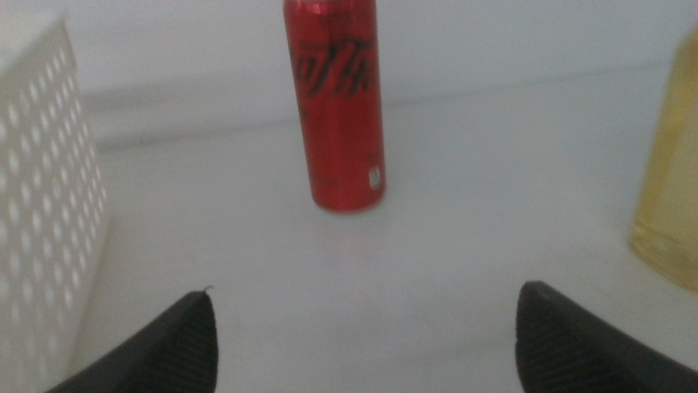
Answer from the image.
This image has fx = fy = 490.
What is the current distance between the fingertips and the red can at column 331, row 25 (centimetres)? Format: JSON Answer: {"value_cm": 18.9}
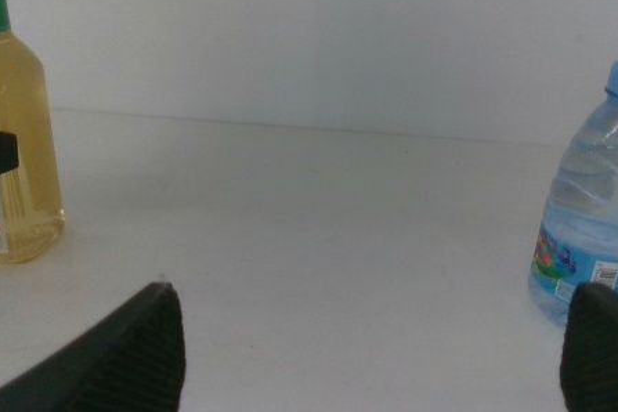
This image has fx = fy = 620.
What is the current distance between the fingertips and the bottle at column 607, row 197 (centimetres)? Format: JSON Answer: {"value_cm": 27.7}
